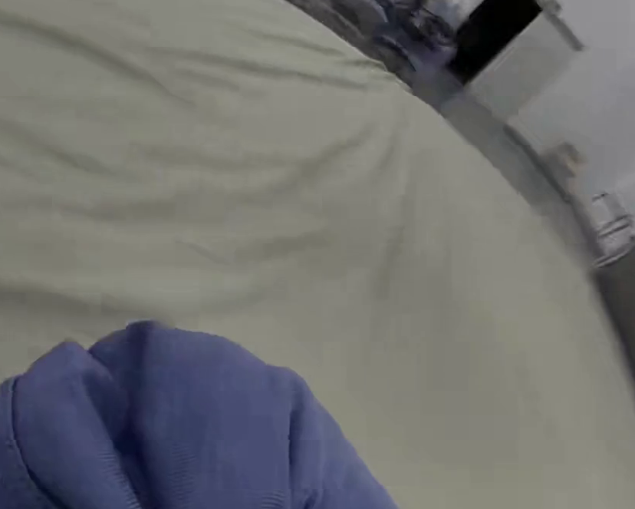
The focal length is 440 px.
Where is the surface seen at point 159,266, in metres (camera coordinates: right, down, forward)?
(-0.121, 0.007, 0.322)

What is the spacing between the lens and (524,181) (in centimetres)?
460.3

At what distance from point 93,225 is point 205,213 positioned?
107 millimetres

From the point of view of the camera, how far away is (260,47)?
73.8cm

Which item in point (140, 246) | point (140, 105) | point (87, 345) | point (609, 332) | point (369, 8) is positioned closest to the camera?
point (87, 345)

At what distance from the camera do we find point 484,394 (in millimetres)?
486

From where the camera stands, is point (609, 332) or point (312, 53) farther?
point (609, 332)

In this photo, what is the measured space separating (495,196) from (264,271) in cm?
85.0

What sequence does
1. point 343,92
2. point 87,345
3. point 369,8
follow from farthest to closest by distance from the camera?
1. point 369,8
2. point 343,92
3. point 87,345

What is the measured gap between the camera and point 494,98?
265.29 inches

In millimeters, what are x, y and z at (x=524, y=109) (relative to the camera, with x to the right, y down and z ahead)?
(3488, -2493, 6719)

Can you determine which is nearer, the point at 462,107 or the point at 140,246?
the point at 140,246

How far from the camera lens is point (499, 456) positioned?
1.436 feet

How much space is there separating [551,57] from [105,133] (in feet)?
25.019

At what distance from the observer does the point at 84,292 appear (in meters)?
0.270

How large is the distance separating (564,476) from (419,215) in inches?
17.10

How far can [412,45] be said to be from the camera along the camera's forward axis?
4.097 metres

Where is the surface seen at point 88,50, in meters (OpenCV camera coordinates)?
(-0.260, -0.265, 0.456)

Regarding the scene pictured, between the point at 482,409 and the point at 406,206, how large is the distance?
0.309 meters

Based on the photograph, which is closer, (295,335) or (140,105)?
(295,335)

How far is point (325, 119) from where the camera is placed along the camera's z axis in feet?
2.231

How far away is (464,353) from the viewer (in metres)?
0.509

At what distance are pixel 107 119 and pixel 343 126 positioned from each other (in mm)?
399
